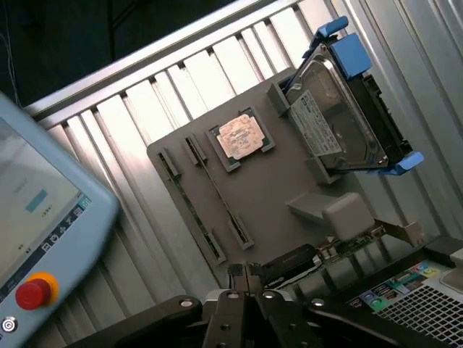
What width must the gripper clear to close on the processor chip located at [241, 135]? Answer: 4.9 cm
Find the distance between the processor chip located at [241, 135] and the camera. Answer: 32.8 cm
